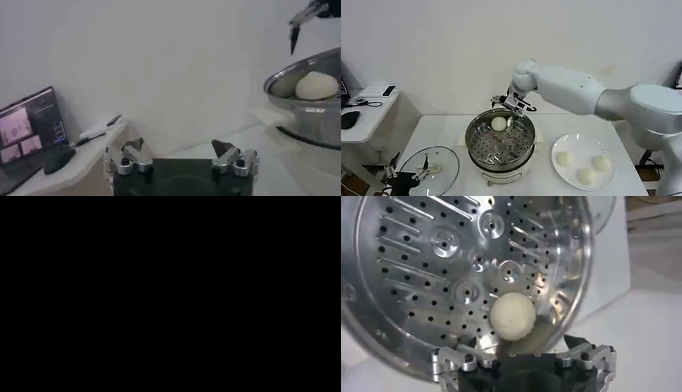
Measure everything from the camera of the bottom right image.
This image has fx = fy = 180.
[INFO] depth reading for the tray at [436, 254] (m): 0.234
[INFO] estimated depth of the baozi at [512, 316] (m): 0.265
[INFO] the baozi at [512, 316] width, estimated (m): 0.072
